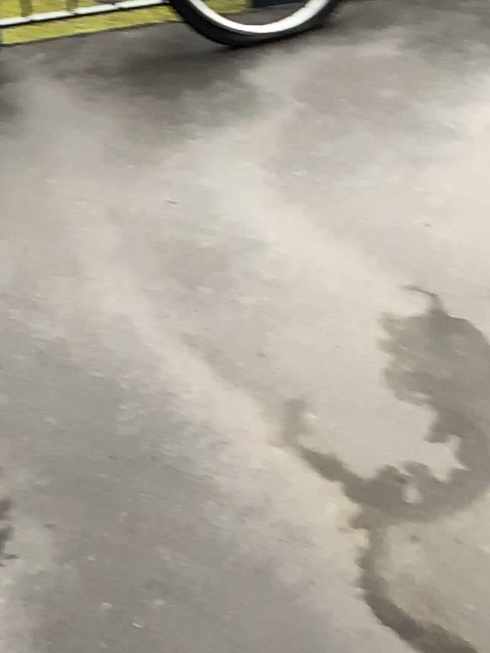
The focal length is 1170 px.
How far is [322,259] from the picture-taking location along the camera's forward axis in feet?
7.76

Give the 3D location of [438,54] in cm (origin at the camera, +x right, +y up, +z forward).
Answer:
(51, 72, 308)

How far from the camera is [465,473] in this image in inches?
73.5

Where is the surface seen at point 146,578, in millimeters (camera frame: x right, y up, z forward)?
(-146, -369, 1729)

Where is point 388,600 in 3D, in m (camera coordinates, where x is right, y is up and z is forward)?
(0.20, -0.39, 1.68)

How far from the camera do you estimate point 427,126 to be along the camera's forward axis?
9.12 ft

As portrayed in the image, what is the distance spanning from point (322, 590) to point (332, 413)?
375mm

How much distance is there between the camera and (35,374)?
211 cm

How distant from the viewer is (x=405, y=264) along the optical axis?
7.67 feet

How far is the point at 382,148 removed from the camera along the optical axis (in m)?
2.70

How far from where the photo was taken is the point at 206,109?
2.90m

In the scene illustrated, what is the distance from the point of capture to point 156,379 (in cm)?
208

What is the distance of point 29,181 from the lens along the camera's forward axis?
2.67m
